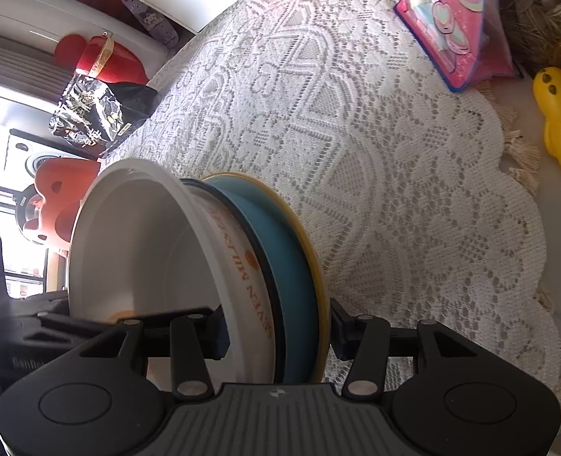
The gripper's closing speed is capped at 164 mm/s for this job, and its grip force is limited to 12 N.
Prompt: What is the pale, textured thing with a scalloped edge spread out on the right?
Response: It is a lace-like tablecloth.

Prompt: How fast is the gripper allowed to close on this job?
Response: It may close at up to 164 mm/s.

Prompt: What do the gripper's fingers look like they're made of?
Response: Black plastic or rubber

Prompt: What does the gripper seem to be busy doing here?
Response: It seems to be handling a nested stack of bowls over a table.

Prompt: What's the depth of the lettered white bowl near (243,267) in this frame?
Response: 8.4 centimeters.

